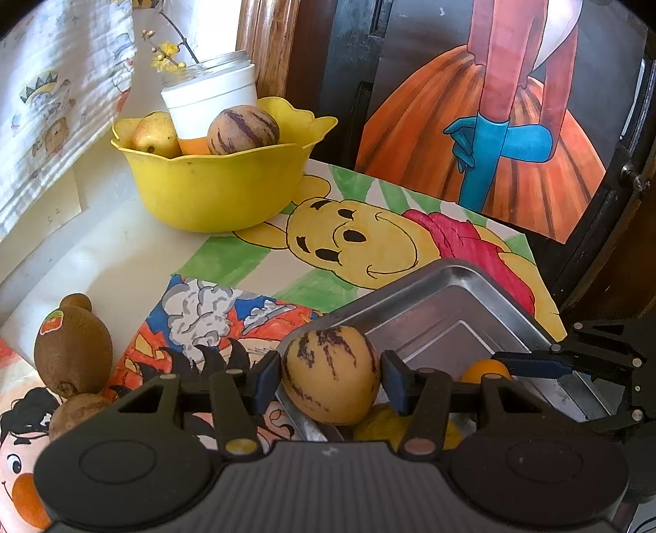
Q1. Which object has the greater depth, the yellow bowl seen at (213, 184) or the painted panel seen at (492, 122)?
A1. the painted panel

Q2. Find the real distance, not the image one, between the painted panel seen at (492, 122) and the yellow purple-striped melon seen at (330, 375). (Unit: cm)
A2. 61.3 centimeters

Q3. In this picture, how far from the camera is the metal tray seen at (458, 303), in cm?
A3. 24.2 centimeters

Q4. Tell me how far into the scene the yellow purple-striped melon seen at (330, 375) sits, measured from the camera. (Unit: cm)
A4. 13.2 centimeters

